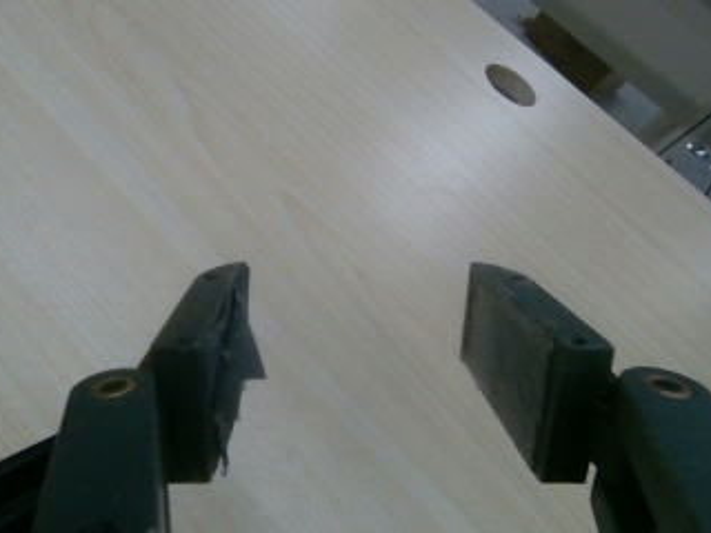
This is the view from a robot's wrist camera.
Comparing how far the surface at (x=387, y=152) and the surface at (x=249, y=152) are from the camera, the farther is the surface at (x=387, y=152).
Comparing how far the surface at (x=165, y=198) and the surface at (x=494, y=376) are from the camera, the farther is the surface at (x=165, y=198).
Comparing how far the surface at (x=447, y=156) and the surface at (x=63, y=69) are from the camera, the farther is the surface at (x=447, y=156).
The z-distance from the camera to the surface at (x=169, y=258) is 20 cm.
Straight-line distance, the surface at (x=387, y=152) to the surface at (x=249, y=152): 9 cm.
